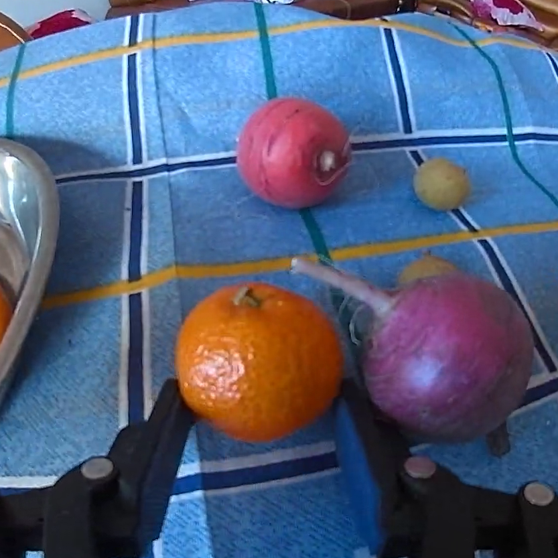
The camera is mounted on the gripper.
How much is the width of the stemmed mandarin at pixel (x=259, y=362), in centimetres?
4.4 cm

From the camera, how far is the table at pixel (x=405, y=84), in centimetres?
21.2 cm

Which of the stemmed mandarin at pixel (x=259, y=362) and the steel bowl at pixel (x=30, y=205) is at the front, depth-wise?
the stemmed mandarin

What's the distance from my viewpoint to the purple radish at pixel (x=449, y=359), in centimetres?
8.6 cm

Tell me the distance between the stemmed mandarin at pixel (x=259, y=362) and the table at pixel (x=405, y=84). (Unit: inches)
7.9 in

